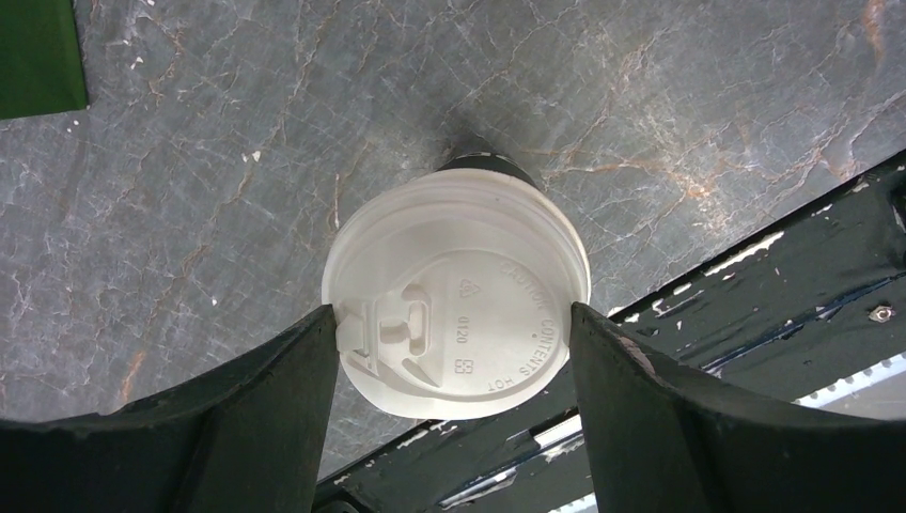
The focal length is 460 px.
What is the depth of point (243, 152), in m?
0.270
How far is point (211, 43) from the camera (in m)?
0.248
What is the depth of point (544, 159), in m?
0.256
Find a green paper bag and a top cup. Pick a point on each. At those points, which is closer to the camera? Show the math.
Green paper bag: pixel (42, 79), depth ≈ 23.6 cm
Top cup: pixel (457, 278), depth ≈ 14.3 cm
Depths: 14.3 < 23.6
Closer to the camera: top cup
